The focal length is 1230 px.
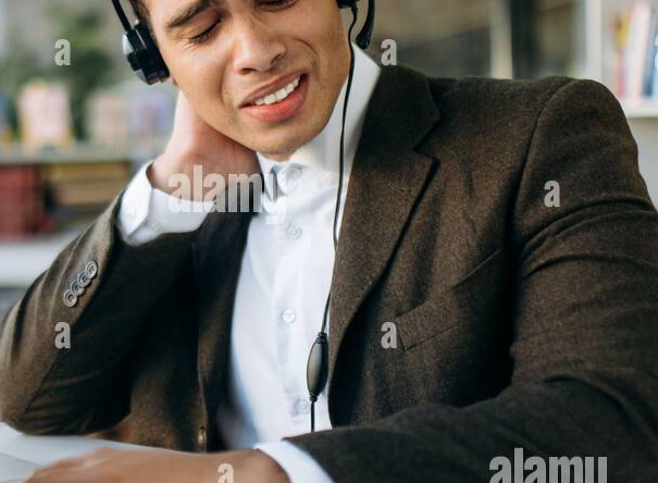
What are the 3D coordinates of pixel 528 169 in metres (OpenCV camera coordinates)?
(0.22, -0.08, 1.39)

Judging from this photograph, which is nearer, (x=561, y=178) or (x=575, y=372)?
(x=575, y=372)

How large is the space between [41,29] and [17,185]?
8.32 ft

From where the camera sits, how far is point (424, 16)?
305 inches

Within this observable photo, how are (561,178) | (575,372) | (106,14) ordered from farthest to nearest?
(106,14)
(561,178)
(575,372)

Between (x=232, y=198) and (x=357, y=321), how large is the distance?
0.27 meters

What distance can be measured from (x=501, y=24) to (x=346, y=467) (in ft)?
23.3

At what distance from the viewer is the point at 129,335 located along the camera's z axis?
4.94 feet

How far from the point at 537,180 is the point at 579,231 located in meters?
0.11

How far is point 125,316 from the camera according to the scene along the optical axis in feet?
4.88

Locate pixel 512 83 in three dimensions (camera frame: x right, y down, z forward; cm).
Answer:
(22, -19, 151)

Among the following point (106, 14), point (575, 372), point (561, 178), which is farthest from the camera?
point (106, 14)

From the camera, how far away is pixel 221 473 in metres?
1.01

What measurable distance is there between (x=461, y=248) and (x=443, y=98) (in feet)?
0.78

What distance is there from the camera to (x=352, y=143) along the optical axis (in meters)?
1.51

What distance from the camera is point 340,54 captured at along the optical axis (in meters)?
1.47

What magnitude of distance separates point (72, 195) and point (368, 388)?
4006 mm

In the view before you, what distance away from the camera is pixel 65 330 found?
4.82 ft

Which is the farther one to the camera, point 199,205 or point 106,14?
point 106,14

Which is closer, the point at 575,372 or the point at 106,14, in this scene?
the point at 575,372

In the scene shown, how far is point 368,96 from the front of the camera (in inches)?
59.9

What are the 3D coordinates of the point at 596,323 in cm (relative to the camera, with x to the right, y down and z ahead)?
(25, 8, 119)

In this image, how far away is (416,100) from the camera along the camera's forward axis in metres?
1.51
